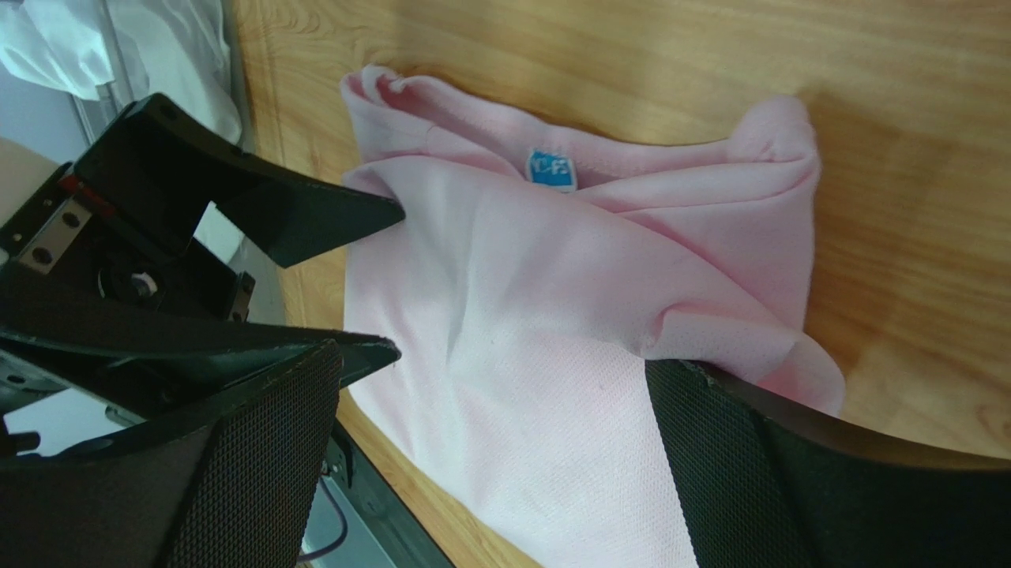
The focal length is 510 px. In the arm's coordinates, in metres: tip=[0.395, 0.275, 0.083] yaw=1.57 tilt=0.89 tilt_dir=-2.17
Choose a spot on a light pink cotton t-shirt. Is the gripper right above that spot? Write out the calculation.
Light pink cotton t-shirt: pixel (531, 286)
Going straight down, the gripper lands at: (552, 313)
Offset right in the picture ≈ -0.011 m
Offset up in the picture ≈ 0.004 m
Picture right, in the arm's axes = (cos(yaw), sin(yaw)) = (cos(1.57), sin(1.57)) = (0.001, 1.000)
Picture up, in the arm's axes = (-sin(yaw), cos(yaw)) = (-1.000, 0.001)
Move = offset right · picture right + offset up · picture up = -0.011 · (0.001, 1.000) + 0.004 · (-1.000, 0.001) = (-0.004, -0.011) m
Target = tip + move = (0.395, 0.275) + (-0.004, -0.011) = (0.391, 0.264) m
Distance to move = √((-0.004)² + (-0.011)²) = 0.012 m
Lined up (within 0.02 m)? 0.012 < 0.02, so yes
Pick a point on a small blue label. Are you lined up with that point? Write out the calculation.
Small blue label: pixel (549, 166)
Going straight down, the gripper lands at: (552, 313)
Offset right in the picture ≈ -0.032 m
Offset up in the picture ≈ 0.037 m
Picture right, in the arm's axes = (cos(yaw), sin(yaw)) = (cos(1.57), sin(1.57)) = (0.001, 1.000)
Picture up, in the arm's axes = (-sin(yaw), cos(yaw)) = (-1.000, 0.001)
Move = offset right · picture right + offset up · picture up = -0.032 · (0.001, 1.000) + 0.037 · (-1.000, 0.001) = (-0.037, -0.032) m
Target = tip + move = (0.395, 0.275) + (-0.037, -0.032) = (0.358, 0.243) m
Distance to move = √((-0.037)² + (-0.032)²) = 0.049 m
Lined up (within 0.02 m)? 0.049 ≥ 0.02, so no
